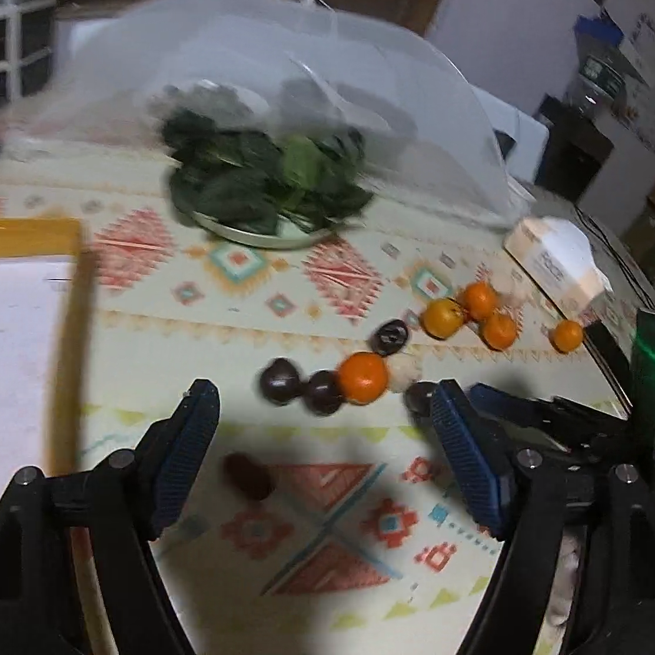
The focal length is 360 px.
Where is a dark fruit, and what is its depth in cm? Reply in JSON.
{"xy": [281, 382], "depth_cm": 20.7}
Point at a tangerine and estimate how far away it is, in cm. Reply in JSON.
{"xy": [363, 372], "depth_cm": 22.1}
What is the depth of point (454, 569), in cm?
16.6
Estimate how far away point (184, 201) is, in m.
0.282
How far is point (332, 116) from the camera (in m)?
0.361
